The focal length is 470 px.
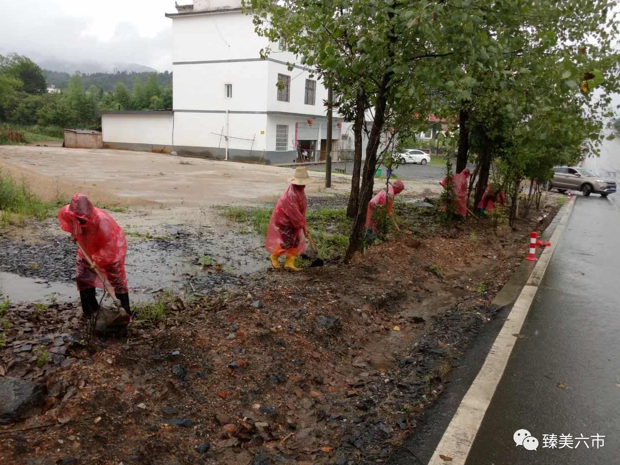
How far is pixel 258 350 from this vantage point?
434 cm

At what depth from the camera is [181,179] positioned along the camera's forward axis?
18363 millimetres

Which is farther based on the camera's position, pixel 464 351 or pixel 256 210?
pixel 256 210

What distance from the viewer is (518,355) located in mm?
4782

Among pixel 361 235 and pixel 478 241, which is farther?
pixel 478 241

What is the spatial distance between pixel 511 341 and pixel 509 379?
37.2 inches

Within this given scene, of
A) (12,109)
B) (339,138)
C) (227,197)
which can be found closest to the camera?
(227,197)

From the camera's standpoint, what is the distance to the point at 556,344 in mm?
5106

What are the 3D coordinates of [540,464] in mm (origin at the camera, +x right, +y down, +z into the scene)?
(1543, 1553, 3147)

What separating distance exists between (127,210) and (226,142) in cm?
2137

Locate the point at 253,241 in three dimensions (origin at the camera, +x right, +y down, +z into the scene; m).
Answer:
(-1.08, 0.17, 8.95)

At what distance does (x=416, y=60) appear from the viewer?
230 inches

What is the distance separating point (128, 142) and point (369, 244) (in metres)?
31.1

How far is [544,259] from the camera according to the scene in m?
9.10

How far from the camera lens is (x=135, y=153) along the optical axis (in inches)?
1222

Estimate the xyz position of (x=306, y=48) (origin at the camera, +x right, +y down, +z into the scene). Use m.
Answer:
(-0.05, -2.80, 7.11)

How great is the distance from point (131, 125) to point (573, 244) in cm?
3158

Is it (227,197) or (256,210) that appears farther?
(227,197)

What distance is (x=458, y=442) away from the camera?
3337 millimetres

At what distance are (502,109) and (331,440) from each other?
793cm

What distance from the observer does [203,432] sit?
3.28m

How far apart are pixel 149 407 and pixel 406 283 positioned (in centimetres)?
443

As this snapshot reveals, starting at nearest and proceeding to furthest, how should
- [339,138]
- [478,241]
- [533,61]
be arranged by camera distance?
[533,61]
[478,241]
[339,138]
